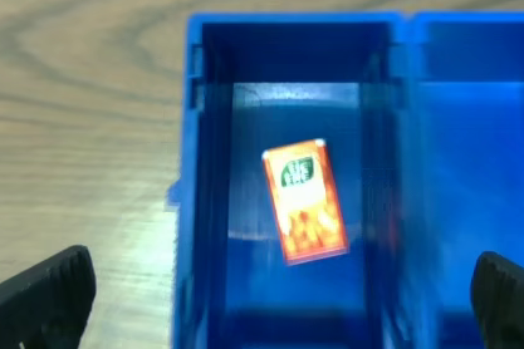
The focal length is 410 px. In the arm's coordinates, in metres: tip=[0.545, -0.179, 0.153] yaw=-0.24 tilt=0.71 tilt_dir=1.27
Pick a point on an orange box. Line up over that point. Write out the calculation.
Orange box: pixel (303, 204)
Spot straight below the gripper: (277, 246)
Error right in the picture ≈ 0.014 m
Error up in the picture ≈ 0.024 m
Picture right, in the arm's axes = (cos(yaw), sin(yaw)) = (cos(-0.24), sin(-0.24)) = (0.971, -0.238)
Picture up, in the arm's axes = (-sin(yaw), cos(yaw)) = (0.238, 0.971)
Move = error right * picture right + error up * picture up = 0.014 * (0.971, -0.238) + 0.024 * (0.238, 0.971) = (0.019, 0.020) m
New position = tip + move = (0.545, -0.179) + (0.019, 0.020) = (0.564, -0.159) m
Distance to move = sqrt(0.019^2 + 0.020^2) = 0.028 m
Lined up already (within 0.02 m)? 0.028 >= 0.02, so no
